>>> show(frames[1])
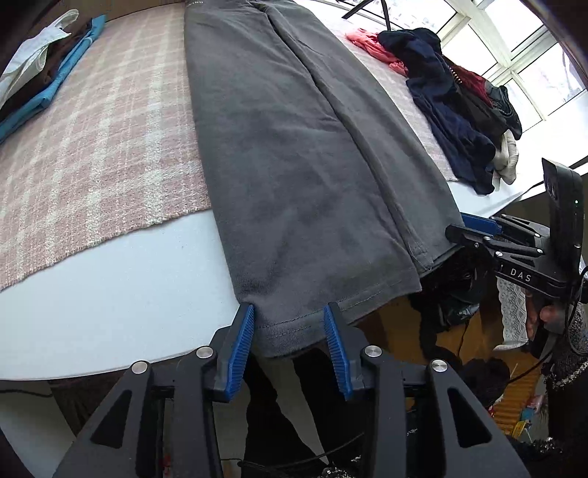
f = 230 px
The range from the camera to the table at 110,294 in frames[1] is 0.115 meters.
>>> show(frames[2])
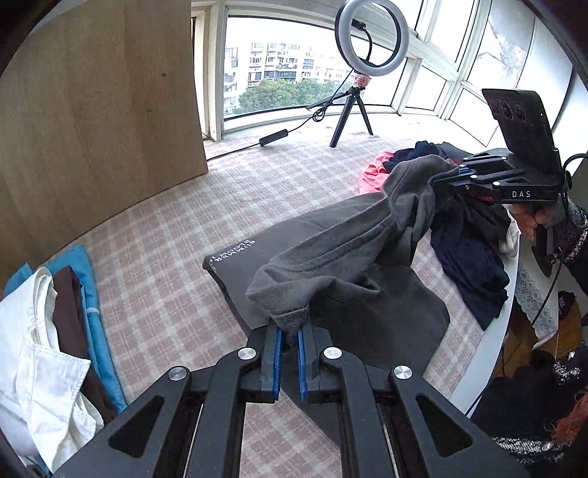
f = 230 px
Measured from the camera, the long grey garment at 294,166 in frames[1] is 0.169 meters away.
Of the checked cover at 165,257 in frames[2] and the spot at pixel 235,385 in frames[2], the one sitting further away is the checked cover at 165,257 in frames[2].
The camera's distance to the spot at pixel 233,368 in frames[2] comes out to 0.073 meters.
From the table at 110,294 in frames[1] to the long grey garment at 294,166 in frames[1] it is 0.167 meters.
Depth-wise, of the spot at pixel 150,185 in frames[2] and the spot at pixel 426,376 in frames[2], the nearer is the spot at pixel 426,376 in frames[2].
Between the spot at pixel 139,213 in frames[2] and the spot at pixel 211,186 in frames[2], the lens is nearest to the spot at pixel 139,213 in frames[2].
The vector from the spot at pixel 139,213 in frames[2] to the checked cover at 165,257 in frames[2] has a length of 0.117 meters.
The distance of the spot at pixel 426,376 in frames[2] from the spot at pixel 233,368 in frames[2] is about 0.313 meters.
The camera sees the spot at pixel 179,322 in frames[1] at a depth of 0.129 meters.
